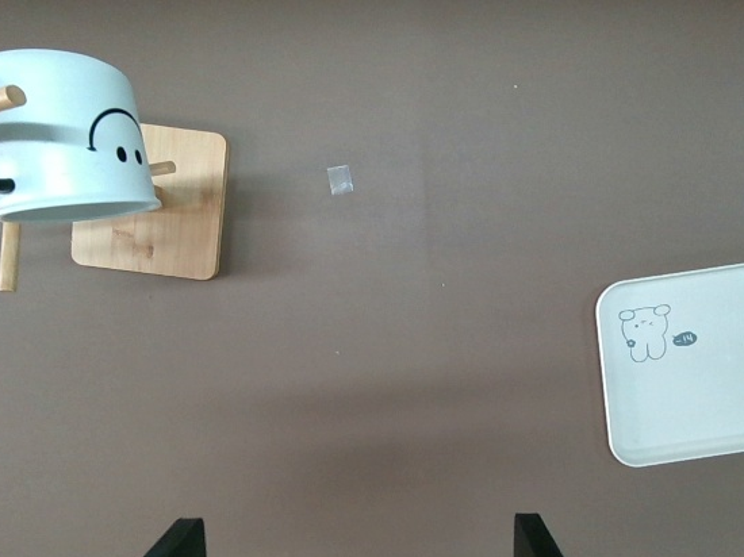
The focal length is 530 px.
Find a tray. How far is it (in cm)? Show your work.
Pixel: (712, 354)
Opposite edges: (705, 269), (732, 452)
Size in the image = √((732 - 705)² + (452 - 269)²) = 185 px
Real size ≈ 21.6 cm
Depth = focal length · real size / size in the image = 530 · 21.6 / 185 = 61.9 cm
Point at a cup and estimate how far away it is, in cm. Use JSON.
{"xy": [65, 152], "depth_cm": 29.6}
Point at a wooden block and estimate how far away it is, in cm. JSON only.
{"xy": [173, 239], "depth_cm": 57.0}
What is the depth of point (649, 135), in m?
0.573
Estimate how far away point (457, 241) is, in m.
0.584
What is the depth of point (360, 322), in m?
0.592
